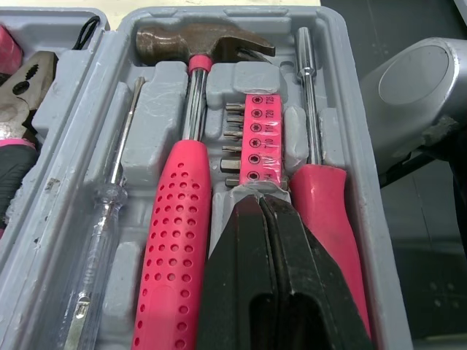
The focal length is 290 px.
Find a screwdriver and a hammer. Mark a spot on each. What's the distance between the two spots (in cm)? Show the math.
Screwdriver: at (317, 185), depth: about 10.5 cm
Hammer: at (166, 322), depth: about 8.6 cm
Offset across the image: about 6.5 cm
Depth offset = 10.5 - 8.6 = 1.9 cm
Total distance = sqrt(offset across the image^2 + depth offset^2) = sqrt(6.5^2 + 1.9^2) = 6.8 cm
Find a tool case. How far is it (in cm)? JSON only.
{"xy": [78, 118], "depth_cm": 12.1}
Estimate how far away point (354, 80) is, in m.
0.132
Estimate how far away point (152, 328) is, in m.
0.086
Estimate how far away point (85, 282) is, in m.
0.097
